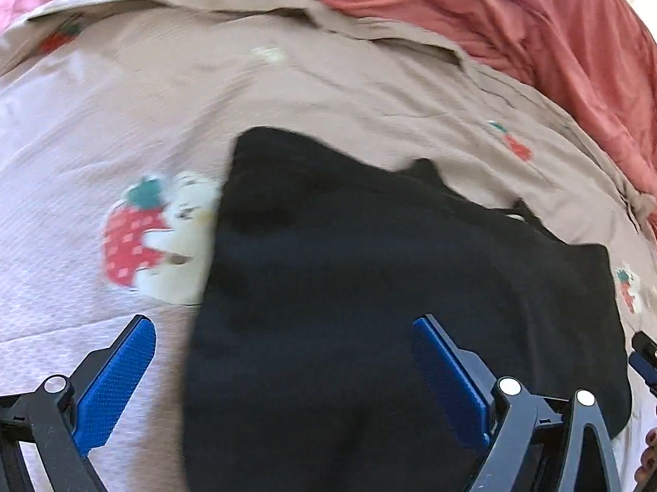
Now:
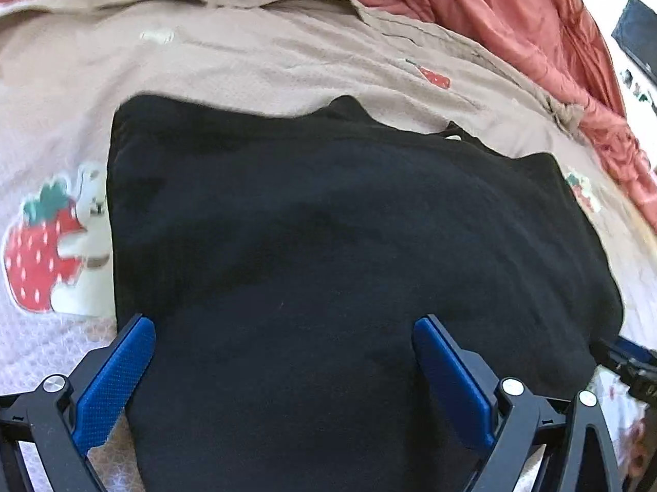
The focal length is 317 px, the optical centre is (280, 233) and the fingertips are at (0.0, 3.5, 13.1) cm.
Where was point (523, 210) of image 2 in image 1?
[556, 302]
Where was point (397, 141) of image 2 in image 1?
[461, 213]
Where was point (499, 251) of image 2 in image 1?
[520, 337]
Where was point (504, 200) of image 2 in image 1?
[541, 289]
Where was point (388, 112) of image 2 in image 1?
[464, 179]
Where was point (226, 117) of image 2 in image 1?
[327, 159]
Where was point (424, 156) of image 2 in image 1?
[481, 232]
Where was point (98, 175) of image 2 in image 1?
[194, 184]
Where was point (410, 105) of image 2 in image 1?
[486, 174]
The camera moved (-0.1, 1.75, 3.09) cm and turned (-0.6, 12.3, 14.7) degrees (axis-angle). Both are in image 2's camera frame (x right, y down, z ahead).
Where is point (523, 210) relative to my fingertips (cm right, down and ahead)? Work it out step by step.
Match in image 1: (556, 302)
Lens distortion: too large to triangulate
Estimated depth ≈ 17.9 cm
Right of the camera ≈ 17.6 cm
Down from the camera ≈ -1.7 cm
From the fingertips = (right, down, depth) - fingertips = (17.6, -1.7, 17.9) - (0.0, 3.5, 13.1) = (17.6, -5.2, 4.8) cm
Is that point where the fingertips would close? no
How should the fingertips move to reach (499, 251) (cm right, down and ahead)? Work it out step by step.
Match in image 1: (520, 337)
Lens distortion: too large to triangulate
Estimated depth ≈ 14.3 cm
Right of the camera ≈ 11.9 cm
Down from the camera ≈ 1.0 cm
From the fingertips = (right, down, depth) - fingertips = (11.9, 1.0, 14.3) - (0.0, 3.5, 13.1) = (11.9, -2.5, 1.2) cm
Is that point where the fingertips would close? no
